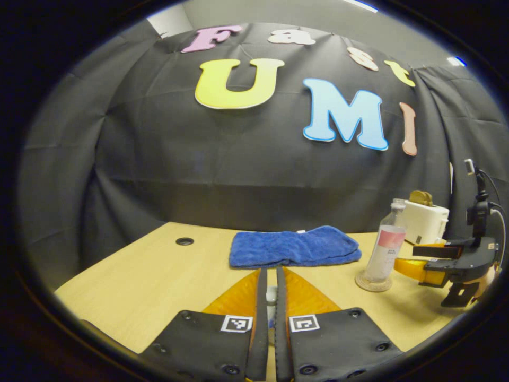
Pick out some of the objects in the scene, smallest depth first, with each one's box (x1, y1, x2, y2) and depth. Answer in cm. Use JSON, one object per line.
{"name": "clear plastic bottle", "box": [356, 198, 407, 291], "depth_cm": 25.5}
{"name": "blue towel", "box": [230, 226, 362, 268], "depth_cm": 44.2}
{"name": "yellow letter U", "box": [195, 58, 284, 109], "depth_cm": 51.2}
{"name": "blue letter M", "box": [303, 79, 388, 151], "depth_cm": 56.0}

